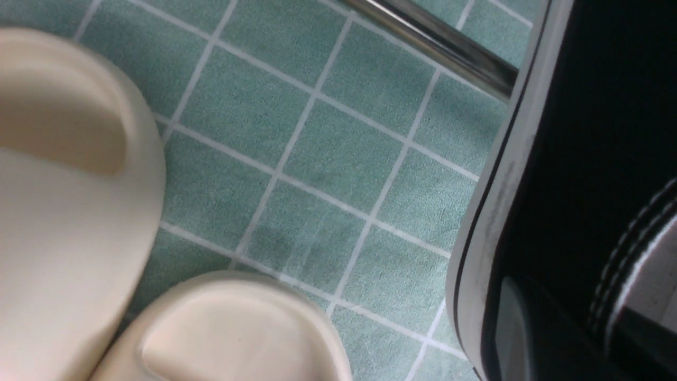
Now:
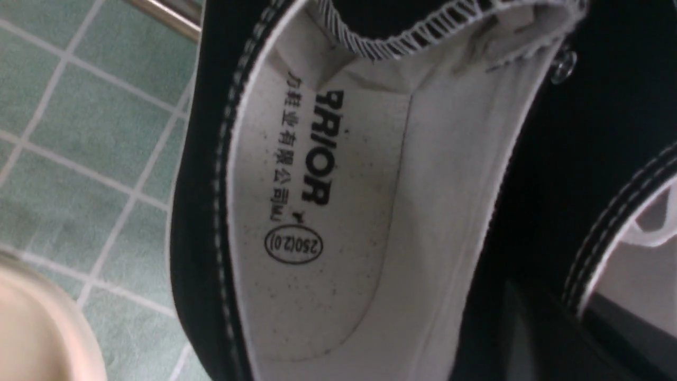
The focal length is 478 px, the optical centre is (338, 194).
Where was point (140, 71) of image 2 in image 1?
[375, 103]
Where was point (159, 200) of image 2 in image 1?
[391, 225]
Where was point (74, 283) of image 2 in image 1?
[321, 302]
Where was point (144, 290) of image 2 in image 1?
[381, 309]
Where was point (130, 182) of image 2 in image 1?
[367, 208]
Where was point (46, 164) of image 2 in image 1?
[298, 193]
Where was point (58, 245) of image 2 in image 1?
[307, 267]
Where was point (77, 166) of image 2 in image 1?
[323, 194]
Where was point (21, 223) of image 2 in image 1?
[279, 247]
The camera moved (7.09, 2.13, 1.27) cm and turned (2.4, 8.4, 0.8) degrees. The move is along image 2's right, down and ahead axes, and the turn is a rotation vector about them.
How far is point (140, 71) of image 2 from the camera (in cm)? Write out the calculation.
Match in image 1: (375, 103)
Lens distortion: small
Corrected for the turn = (375, 103) rotated by (-2.4, -8.4, -0.8) degrees = (304, 124)
Shift in x = 304 − 140 = 164 px
Pixels from centre = 304 − 338 = -34 px
Depth = (focal length × move right − pixels from centre × move ahead) / shift = (478 × 7.09 − (-34) × 1.27) / 164 = (3389.02 − (-43.18)) / 164 = 3432.2 / 164 = 20.9 cm
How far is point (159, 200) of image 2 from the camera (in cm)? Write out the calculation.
Match in image 1: (391, 225)
Lens distortion: small
Corrected for the turn = (391, 225) rotated by (-2.4, -8.4, -0.8) degrees = (321, 245)
Shift in x = 321 − 159 = 162 px
Pixels from centre = 321 − 338 = -17 px
Depth = (focal length × move right − pixels from centre × move ahead) / shift = (478 × 7.09 − (-17) × 1.27) / 162 = (3389.02 − (-21.59)) / 162 = 3410.61 / 162 = 21.1 cm
